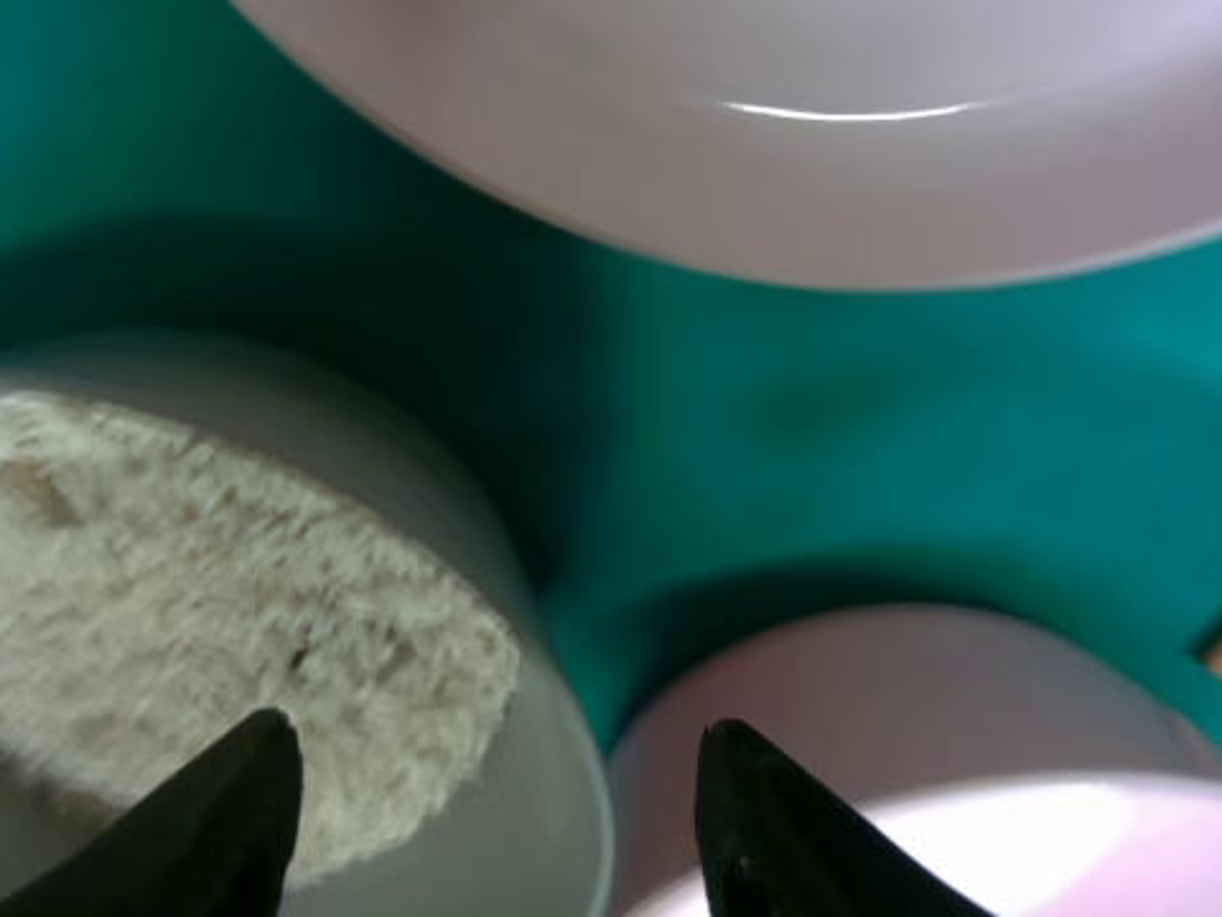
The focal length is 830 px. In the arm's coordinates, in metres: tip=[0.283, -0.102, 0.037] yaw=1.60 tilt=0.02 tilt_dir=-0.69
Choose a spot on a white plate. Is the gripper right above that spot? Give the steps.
White plate: pixel (864, 143)
Where the gripper would land: (499, 577)
Gap right in the image: about 0.041 m
Gap up in the image: about 0.063 m
Image right, in the arm's axes = (cos(yaw), sin(yaw)) = (cos(1.60), sin(1.60)) = (-0.029, 1.000)
Image up, in the arm's axes = (-sin(yaw), cos(yaw)) = (-1.000, -0.029)
Move = gap right * image right + gap up * image up = 0.041 * (-0.029, 1.000) + 0.063 * (-1.000, -0.029) = (-0.064, 0.039) m
New position = tip + move = (0.283, -0.102) + (-0.064, 0.039) = (0.219, -0.063) m
Distance to move = sqrt((-0.064)^2 + 0.039^2) = 0.075 m
Lined up (within 0.02 m)? 0.075 >= 0.02, so no
